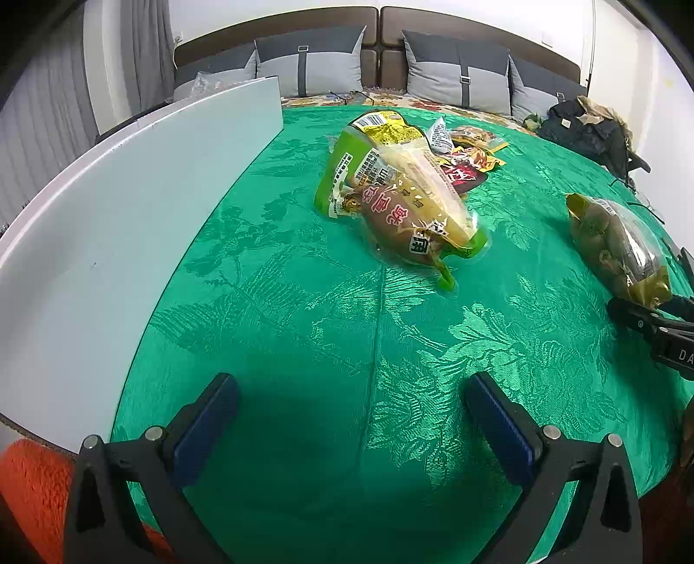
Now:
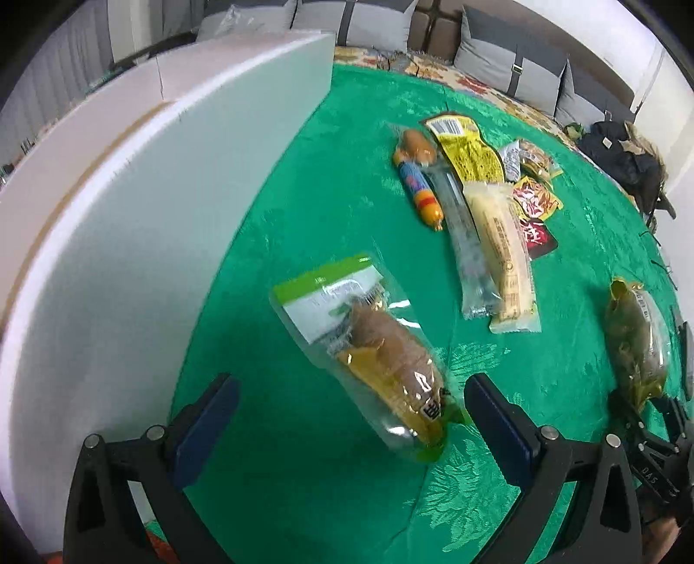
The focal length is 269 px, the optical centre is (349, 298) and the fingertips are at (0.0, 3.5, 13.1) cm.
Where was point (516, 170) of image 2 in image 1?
[447, 143]
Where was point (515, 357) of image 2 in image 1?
[465, 273]
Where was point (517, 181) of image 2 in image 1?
[449, 151]
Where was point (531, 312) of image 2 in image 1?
[468, 227]
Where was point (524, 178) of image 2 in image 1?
[458, 148]
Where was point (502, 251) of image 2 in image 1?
[419, 183]
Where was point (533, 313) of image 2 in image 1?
[471, 229]
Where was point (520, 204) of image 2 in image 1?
[447, 160]
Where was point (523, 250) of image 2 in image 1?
[443, 179]
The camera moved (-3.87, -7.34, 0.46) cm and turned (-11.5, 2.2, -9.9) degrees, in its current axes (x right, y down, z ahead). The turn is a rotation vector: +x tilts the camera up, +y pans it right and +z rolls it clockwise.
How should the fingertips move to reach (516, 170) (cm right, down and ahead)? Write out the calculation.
Match in image 1: (447, 143)
Lens distortion: noticeable, but triangulation still works here
Without the rotation = (447, 143) rotated by (11.5, -2.2, 9.9) degrees = (482, 87)
Shift in y = 87 - 170 = -83 px
Pixels from centre = 87 - 298 = -211 px
Depth = (focal length * move down - pixels from centre * move ahead) / shift = (269 * (-7.34) - (-211) * 0.46) / (-83) = (-1974.46 - (-97.06)) / (-83) = -1877.4 / (-83) = 22.6 cm
Right of the camera: about 18.1 cm
Down from the camera: about -13.9 cm
Offset = (right, down, depth) - fingertips = (18.1, -13.9, 22.6) - (0.0, 3.5, 13.1) = (18.1, -17.4, 9.5) cm
Is that point where the fingertips would close? no
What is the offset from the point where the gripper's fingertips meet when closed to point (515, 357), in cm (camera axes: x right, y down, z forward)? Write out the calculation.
Match in image 1: (465, 273)
Lens distortion: too large to triangulate
Depth by eye: about 14.9 cm
Right of the camera: about 10.9 cm
Down from the camera: about 3.9 cm
Offset = (right, down, depth) - fingertips = (10.9, 3.9, 14.9) - (0.0, 3.5, 13.1) = (10.9, 0.4, 1.8) cm
Is that point where the fingertips would close? no
